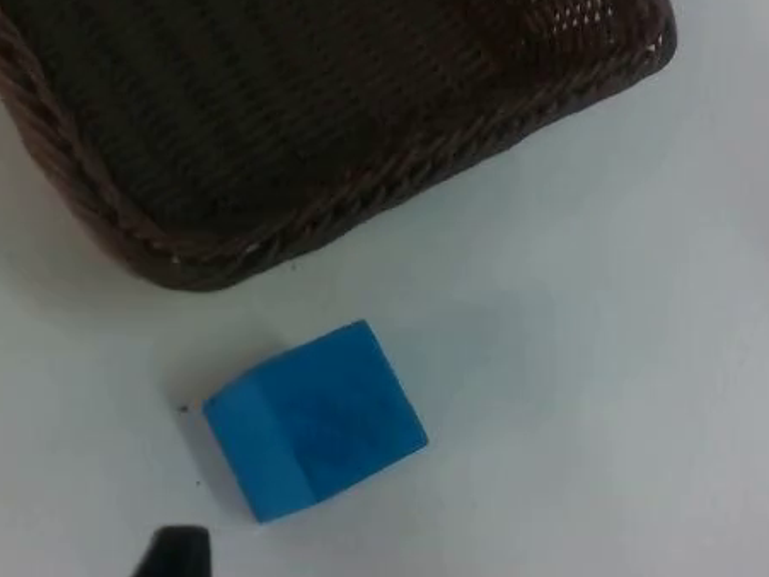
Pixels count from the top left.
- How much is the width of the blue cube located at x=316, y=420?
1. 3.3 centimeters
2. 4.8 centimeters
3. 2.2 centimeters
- 2.
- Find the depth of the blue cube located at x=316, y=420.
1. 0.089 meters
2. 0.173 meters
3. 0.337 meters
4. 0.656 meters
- 3.
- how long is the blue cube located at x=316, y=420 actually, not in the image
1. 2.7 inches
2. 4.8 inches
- 1.
